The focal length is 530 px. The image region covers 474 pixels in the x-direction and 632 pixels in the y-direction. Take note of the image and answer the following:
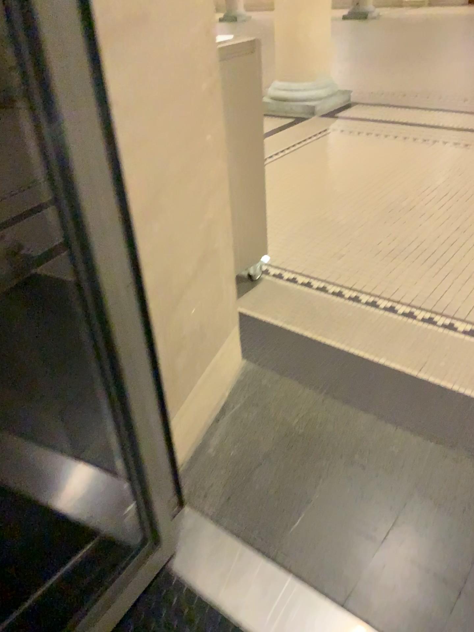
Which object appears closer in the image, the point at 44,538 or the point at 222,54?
the point at 44,538

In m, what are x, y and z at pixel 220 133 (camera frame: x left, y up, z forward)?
(0.05, 0.50, 1.48)

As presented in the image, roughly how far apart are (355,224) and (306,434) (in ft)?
5.32

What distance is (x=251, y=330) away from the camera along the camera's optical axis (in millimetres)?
2104

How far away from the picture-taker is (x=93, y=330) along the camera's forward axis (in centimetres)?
90

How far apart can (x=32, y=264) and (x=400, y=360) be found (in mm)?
1422

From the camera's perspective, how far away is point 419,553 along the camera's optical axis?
1280 mm

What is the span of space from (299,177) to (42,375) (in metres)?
2.95

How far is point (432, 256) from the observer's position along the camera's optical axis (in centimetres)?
252

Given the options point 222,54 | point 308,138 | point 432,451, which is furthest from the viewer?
point 308,138

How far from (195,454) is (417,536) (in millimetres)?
657

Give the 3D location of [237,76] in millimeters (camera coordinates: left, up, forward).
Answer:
(-4, 847, 1914)

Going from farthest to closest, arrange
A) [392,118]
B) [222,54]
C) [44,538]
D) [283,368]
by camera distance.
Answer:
[392,118] > [283,368] > [222,54] > [44,538]

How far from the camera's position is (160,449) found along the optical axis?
4.04ft

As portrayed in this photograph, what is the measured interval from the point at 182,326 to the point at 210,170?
43 centimetres

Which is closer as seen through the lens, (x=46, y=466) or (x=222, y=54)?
(x=46, y=466)

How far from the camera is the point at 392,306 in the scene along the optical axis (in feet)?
7.32

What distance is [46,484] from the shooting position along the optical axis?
105 cm

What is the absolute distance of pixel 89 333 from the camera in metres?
0.89

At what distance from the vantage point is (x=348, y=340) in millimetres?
2039

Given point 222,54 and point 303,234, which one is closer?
point 222,54

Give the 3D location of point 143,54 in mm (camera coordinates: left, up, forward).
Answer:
(186, 511, 1053)

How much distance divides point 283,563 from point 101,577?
1.49ft
